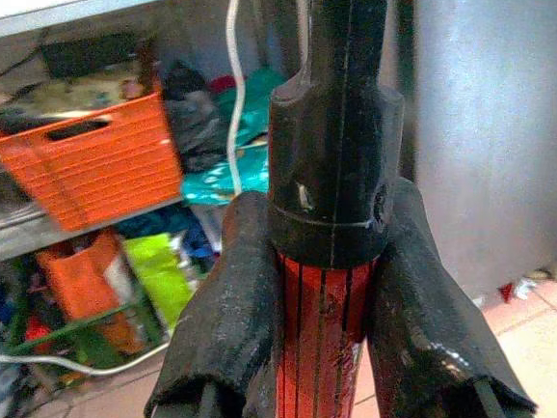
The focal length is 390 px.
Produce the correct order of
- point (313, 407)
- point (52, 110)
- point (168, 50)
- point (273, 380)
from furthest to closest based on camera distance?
point (168, 50), point (52, 110), point (313, 407), point (273, 380)

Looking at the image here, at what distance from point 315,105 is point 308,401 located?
0.232ft

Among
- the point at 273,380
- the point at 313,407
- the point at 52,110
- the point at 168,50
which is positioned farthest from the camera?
the point at 168,50

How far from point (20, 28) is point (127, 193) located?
0.300 m

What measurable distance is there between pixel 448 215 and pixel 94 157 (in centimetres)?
64.9

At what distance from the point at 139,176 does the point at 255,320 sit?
0.725m

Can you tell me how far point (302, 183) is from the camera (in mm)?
64

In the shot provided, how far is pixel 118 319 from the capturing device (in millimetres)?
885

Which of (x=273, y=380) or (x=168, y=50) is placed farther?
(x=168, y=50)

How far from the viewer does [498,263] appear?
872mm

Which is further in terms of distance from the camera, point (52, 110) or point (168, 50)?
point (168, 50)

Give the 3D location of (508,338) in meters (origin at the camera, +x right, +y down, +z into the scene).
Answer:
(0.534, 0.300, 0.897)

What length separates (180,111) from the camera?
72.6 cm

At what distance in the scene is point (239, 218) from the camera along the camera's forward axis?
84 millimetres

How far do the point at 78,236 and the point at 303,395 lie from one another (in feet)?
2.761

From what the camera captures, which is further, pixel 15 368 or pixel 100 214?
pixel 15 368

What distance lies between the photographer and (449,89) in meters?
0.586

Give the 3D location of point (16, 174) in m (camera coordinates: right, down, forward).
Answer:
(-0.437, -0.058, 0.668)

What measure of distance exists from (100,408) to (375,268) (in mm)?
1065

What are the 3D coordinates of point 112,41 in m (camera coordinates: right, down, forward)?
(-0.363, -0.364, 0.865)

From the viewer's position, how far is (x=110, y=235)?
83.9 centimetres

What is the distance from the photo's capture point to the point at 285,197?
0.067 m

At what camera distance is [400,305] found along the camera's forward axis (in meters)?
0.064
